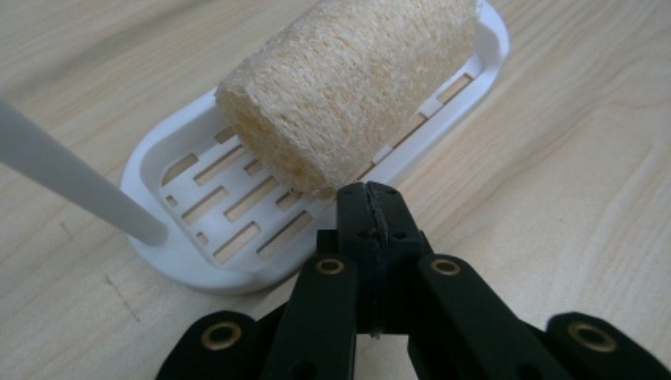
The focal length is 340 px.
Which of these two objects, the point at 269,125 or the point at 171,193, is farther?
the point at 171,193

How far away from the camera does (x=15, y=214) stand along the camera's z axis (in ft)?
0.380

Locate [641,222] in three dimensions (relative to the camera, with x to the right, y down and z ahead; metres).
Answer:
(0.119, 0.012, 0.132)

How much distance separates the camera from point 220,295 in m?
0.110

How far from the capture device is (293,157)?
0.300 feet

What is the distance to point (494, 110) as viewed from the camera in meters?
0.147

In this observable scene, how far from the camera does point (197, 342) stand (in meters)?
0.053

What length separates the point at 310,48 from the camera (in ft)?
0.289

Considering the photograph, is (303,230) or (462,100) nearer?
(303,230)

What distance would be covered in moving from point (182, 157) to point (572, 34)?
191mm

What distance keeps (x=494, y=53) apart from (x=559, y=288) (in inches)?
3.79

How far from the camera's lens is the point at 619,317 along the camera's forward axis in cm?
11.7

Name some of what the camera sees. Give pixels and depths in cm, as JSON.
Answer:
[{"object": "white soap tray", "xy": [197, 262], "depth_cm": 9.9}, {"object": "loofah sponge", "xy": [348, 87], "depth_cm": 8.9}]

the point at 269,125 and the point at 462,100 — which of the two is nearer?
the point at 269,125

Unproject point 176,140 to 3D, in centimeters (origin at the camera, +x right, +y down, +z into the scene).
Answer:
(-5.5, -1.7, 11.9)

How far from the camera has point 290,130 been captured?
0.277ft

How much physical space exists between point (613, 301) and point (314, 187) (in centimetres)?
11.5

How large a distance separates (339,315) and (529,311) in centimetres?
9.0
